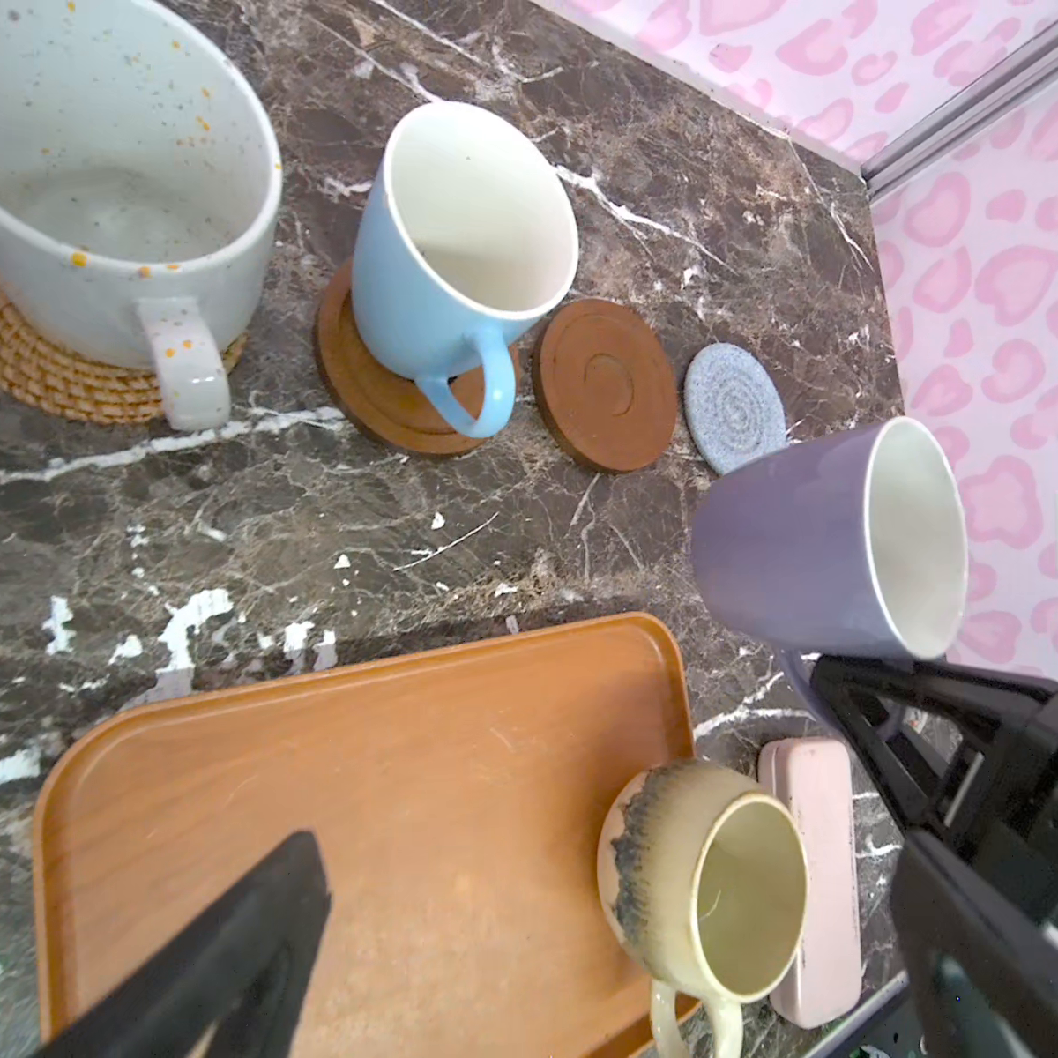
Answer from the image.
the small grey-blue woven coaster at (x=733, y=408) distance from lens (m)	0.459
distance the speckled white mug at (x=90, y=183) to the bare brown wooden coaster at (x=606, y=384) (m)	0.262
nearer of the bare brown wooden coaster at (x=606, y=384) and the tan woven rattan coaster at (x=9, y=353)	tan woven rattan coaster
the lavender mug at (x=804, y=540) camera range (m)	0.222
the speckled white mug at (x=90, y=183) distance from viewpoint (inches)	9.6
